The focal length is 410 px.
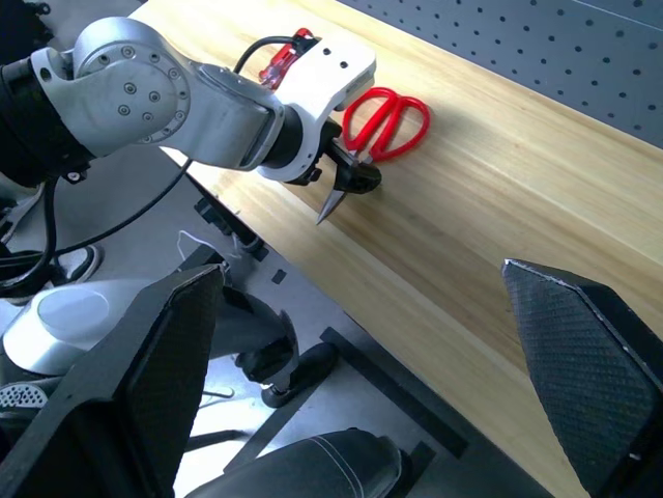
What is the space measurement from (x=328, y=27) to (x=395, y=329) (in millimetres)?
392

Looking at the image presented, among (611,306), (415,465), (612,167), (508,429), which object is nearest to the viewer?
(611,306)

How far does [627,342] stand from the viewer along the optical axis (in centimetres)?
6.3

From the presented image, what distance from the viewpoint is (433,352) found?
32.5 cm

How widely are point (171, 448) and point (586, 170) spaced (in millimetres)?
404

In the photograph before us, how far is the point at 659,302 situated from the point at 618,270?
1.35 inches

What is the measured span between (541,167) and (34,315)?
1.547 feet

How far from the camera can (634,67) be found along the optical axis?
340mm

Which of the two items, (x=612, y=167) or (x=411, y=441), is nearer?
(x=612, y=167)

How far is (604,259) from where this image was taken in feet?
1.068

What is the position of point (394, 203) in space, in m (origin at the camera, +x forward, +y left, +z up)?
(0.389, -0.065, 0.042)

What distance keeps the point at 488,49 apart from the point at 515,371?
0.331m

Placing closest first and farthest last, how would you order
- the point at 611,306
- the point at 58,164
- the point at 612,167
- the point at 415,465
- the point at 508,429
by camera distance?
the point at 611,306, the point at 58,164, the point at 508,429, the point at 612,167, the point at 415,465

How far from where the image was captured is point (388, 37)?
0.484 meters

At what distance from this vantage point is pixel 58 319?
0.356m

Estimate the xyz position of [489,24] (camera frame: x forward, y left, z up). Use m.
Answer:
(0.409, -0.165, 0.226)

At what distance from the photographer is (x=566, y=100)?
1.301ft

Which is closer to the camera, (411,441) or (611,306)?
(611,306)

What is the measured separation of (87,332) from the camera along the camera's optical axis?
35.9cm

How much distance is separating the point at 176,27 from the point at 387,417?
2.838 ft

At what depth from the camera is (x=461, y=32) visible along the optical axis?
43.8 cm

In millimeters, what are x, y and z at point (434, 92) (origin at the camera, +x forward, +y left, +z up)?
(435, -116, 165)
